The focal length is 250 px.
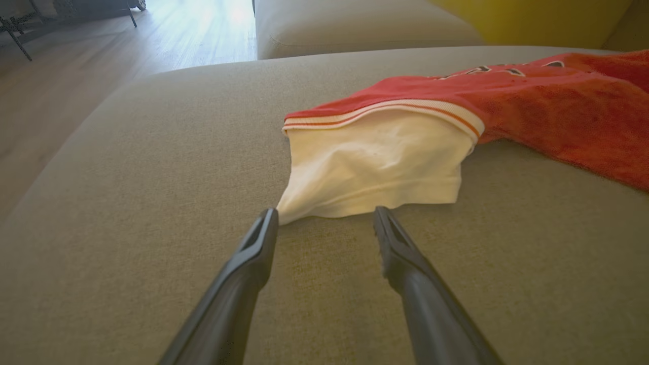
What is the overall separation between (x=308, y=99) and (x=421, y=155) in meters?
0.150

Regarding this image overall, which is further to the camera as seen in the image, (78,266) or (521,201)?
(521,201)

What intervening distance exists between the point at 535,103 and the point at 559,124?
0.033 metres

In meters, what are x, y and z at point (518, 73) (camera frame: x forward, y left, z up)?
(0.199, -0.161, 0.099)

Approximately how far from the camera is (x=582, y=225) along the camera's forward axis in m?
0.166

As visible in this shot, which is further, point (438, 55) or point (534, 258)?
point (438, 55)

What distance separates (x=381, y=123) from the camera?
7.12 inches

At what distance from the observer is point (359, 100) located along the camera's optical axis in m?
0.206

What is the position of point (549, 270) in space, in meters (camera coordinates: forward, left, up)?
(0.149, -0.140, -0.048)

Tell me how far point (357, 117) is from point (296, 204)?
0.084 meters

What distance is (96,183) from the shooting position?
193mm

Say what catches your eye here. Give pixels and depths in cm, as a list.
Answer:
- sleeve (375,172): 15.8 cm
- wooden floor (76,76): 120.4 cm

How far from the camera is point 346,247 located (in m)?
0.154

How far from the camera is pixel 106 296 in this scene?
0.134 meters

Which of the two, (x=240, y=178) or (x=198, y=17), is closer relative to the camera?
(x=240, y=178)

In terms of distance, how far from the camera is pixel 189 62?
51.84 inches

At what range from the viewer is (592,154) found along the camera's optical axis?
0.623ft

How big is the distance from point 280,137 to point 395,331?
0.171 m
